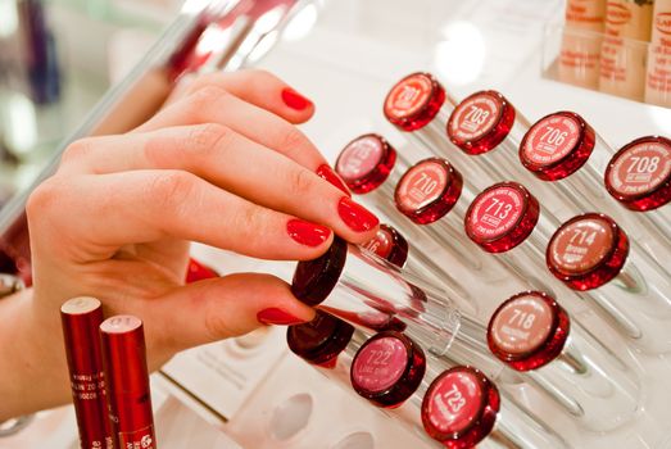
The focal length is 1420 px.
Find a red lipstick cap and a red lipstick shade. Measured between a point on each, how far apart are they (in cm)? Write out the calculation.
Red lipstick cap: pixel (527, 330), depth ≈ 33.7 cm
Red lipstick shade: pixel (388, 368), depth ≈ 35.8 cm
Offset in the image plane ≈ 3.4 cm
Depth offset = 35.8 - 33.7 = 2.1 cm
Straight-line distance = √(offset in the image plane² + depth offset²) = √(3.4² + 2.1²) = 4.0 cm
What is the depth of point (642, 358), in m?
0.366
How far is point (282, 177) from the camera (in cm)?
36.6
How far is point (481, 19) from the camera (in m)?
0.477
